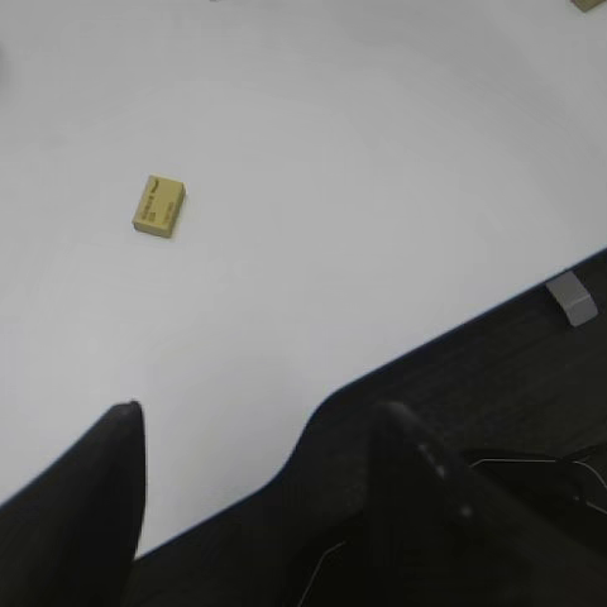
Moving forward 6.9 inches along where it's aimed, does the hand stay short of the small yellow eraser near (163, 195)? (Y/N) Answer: Y
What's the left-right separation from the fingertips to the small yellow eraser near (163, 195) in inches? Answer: Left 1.9 inches
